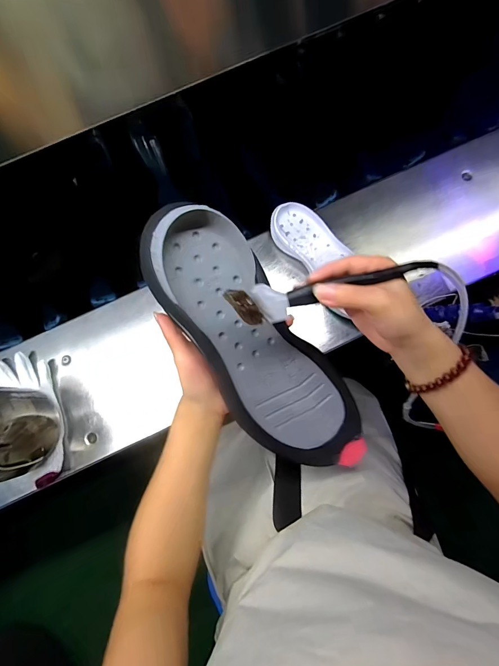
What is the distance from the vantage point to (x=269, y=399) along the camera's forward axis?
35.6 cm

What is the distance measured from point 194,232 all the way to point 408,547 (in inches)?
12.39

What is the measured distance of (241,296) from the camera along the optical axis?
285mm

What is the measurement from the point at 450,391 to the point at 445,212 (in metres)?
0.42

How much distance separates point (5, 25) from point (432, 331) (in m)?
0.66

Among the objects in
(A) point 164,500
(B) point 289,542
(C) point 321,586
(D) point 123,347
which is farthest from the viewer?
(D) point 123,347

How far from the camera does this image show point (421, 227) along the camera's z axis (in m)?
0.60

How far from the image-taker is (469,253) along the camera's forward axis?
1.888 ft

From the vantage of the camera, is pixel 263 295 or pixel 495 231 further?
pixel 495 231

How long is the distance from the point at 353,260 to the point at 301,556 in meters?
0.24

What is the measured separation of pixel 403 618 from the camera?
0.18 m

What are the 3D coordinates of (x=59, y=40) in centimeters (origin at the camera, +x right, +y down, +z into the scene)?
(-26.7, -41.1, 46.9)

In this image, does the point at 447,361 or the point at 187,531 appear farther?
the point at 187,531

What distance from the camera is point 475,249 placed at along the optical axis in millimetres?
573

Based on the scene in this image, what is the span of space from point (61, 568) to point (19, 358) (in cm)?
101.5

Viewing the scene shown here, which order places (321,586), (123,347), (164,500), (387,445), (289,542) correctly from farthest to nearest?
(123,347), (387,445), (164,500), (289,542), (321,586)

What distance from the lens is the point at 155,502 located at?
0.33 m

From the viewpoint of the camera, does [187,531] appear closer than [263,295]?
No

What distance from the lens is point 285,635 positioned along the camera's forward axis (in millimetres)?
189

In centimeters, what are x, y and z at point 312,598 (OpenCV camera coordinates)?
(4.1, 17.0, 21.4)

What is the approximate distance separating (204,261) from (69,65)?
43.4 centimetres

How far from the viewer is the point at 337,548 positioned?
257mm

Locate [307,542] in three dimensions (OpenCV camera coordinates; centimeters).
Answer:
(4.8, 17.3, 27.5)
